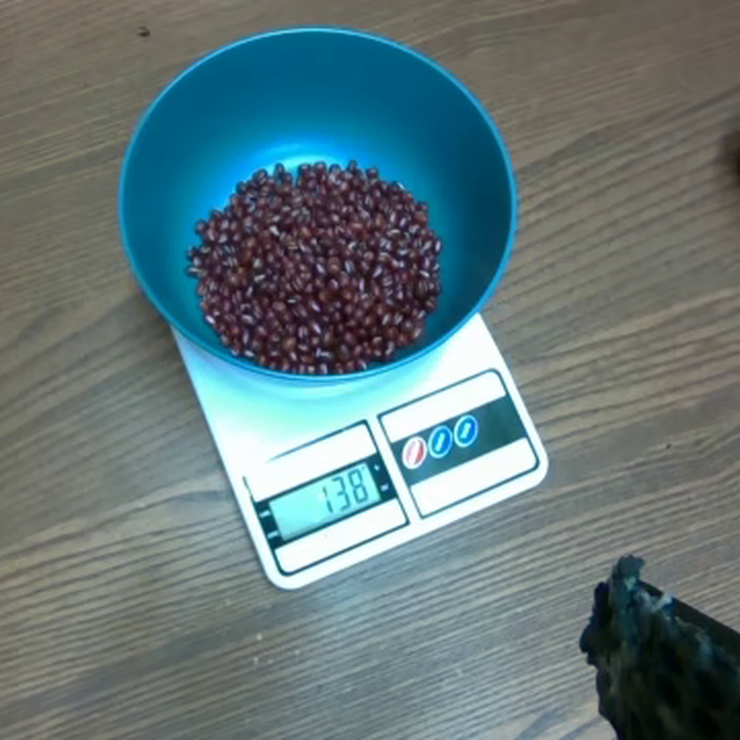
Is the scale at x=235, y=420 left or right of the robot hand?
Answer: left
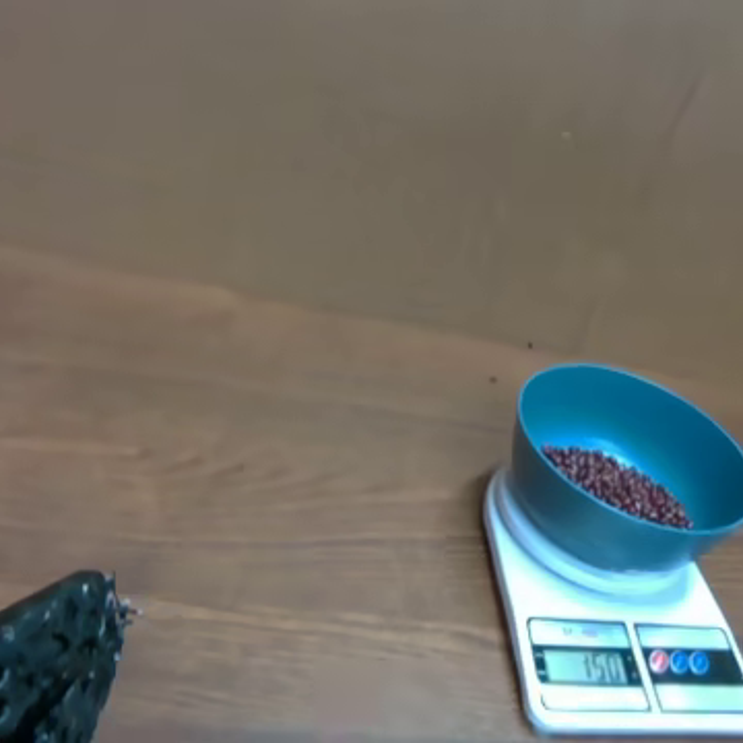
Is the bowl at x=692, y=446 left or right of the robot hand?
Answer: right
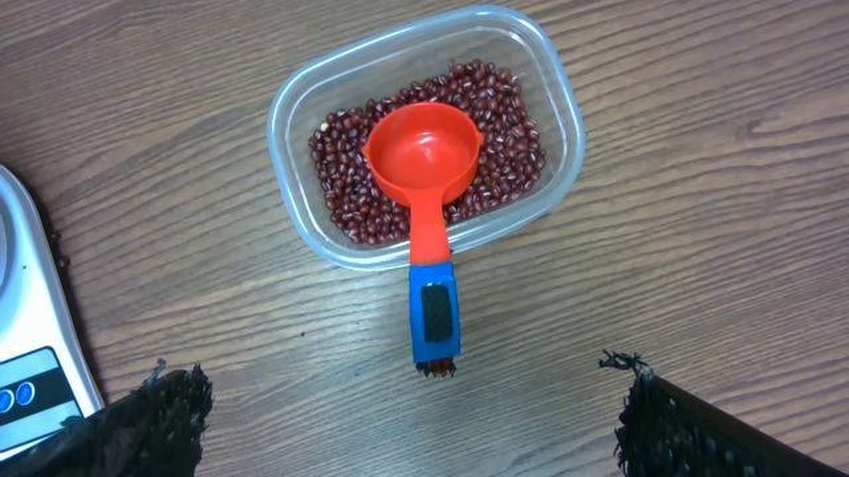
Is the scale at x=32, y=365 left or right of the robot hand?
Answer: left
